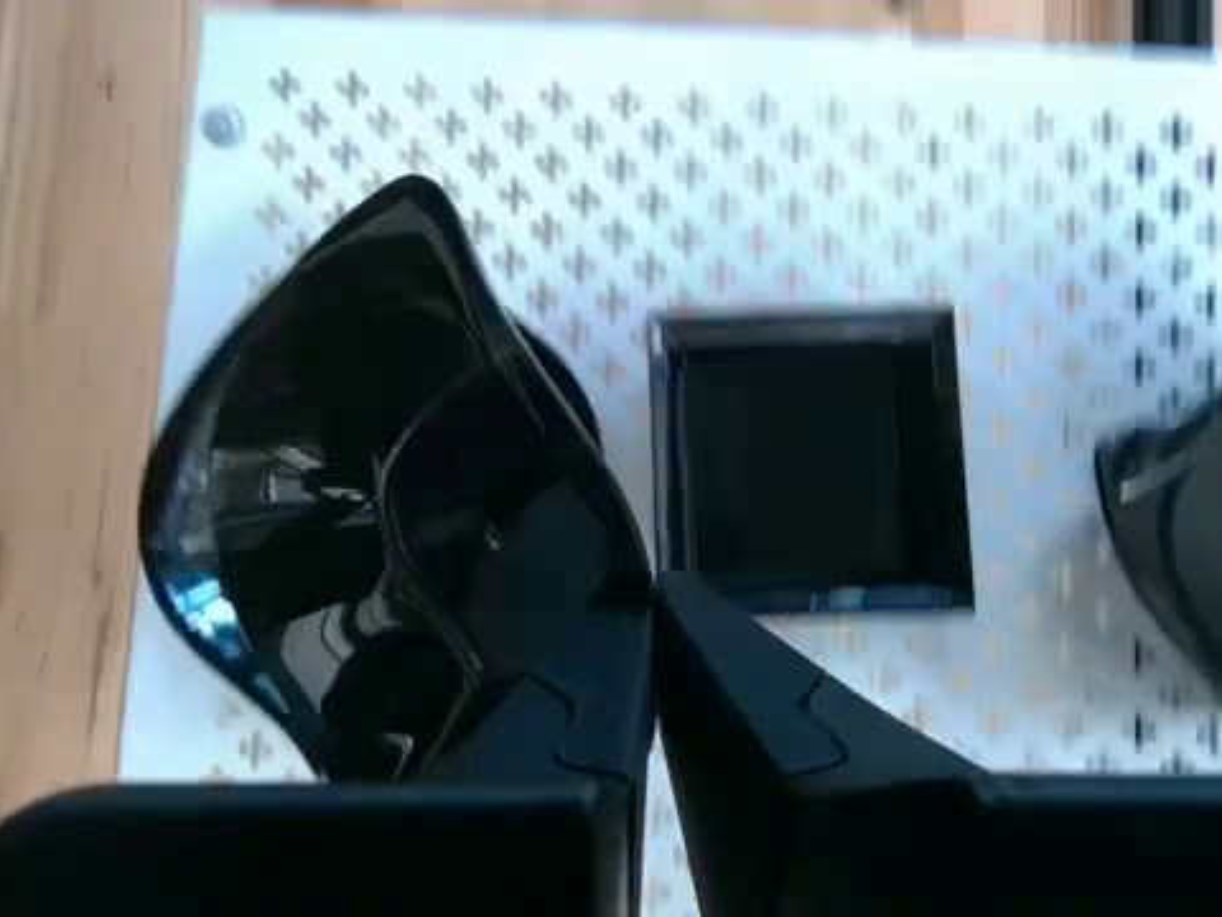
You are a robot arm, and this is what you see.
What gripper opening do I need for the square black plate at 808,459, in cm? A rough figure will do. Digits only.
6

